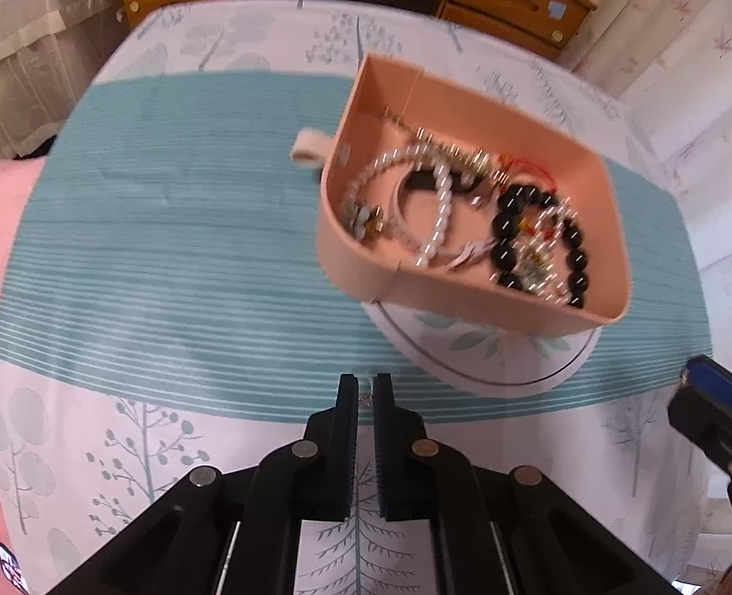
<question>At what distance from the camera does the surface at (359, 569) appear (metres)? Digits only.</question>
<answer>0.124</answer>
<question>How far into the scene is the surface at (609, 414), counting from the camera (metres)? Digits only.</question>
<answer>0.174</answer>
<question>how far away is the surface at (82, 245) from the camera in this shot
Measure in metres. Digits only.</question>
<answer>0.141</answer>
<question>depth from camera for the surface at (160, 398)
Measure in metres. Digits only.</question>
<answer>0.131</answer>
